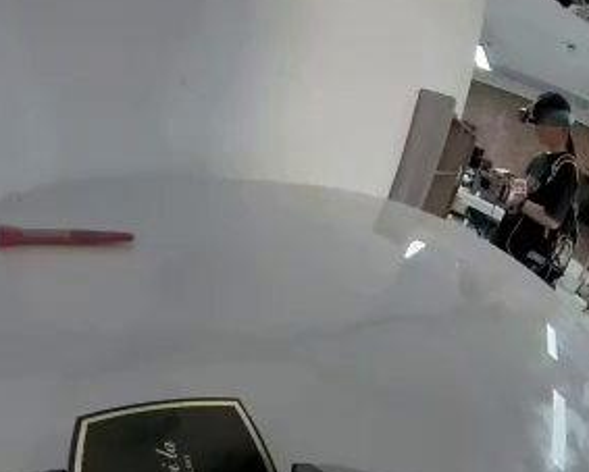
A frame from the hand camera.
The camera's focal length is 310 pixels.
Is it the case that the spot at [119, 184] is closer to the camera than the spot at [221, 290]?
No

Is it the case that the slim red stick at [63, 236] is closer to the camera than the spot at [369, 458]?
No

Is it the case that the spot at [136, 171] is closer to the camera than the spot at [306, 279]?
No

